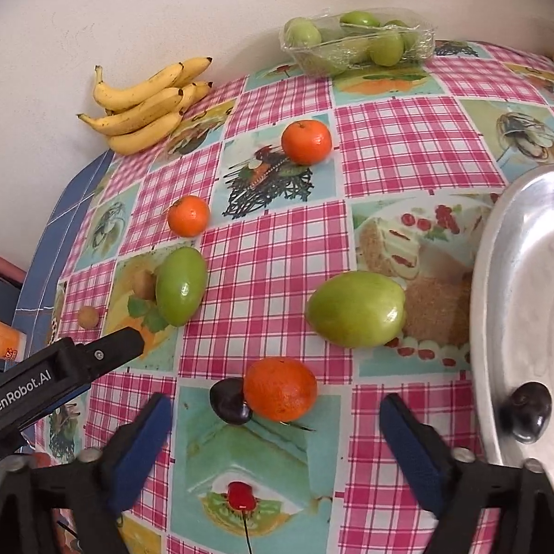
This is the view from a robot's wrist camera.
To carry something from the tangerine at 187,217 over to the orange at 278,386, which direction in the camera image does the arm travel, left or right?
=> right
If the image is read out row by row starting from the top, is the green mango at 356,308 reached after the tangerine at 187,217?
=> yes
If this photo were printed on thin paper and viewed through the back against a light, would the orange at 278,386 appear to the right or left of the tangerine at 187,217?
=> left
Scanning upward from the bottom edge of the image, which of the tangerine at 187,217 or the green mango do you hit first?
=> the green mango
